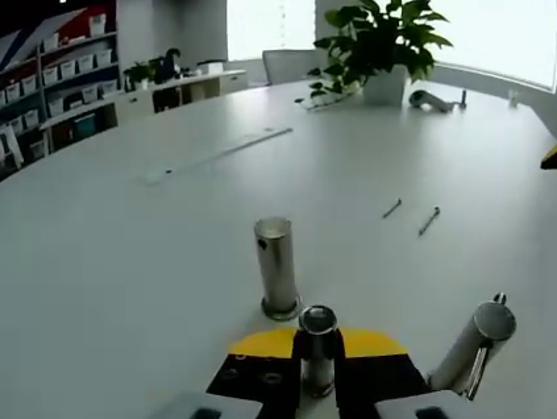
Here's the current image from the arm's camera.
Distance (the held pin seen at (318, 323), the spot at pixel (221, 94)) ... 3.182 metres.
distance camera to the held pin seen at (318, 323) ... 0.098 metres.
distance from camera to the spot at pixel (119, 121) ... 2.278 metres.
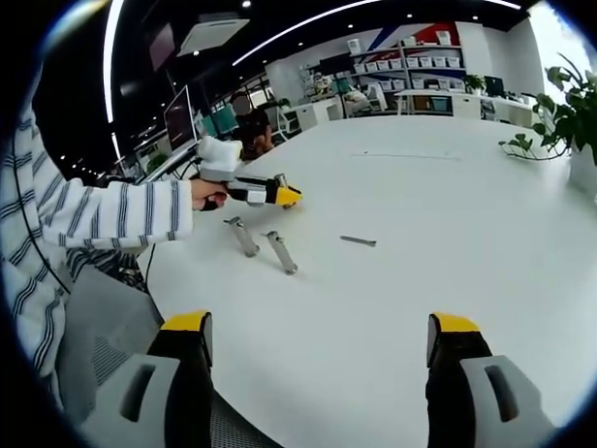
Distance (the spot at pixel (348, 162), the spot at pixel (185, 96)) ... 0.648 metres.
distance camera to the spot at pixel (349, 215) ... 0.317 metres.
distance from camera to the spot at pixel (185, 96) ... 0.577 metres.
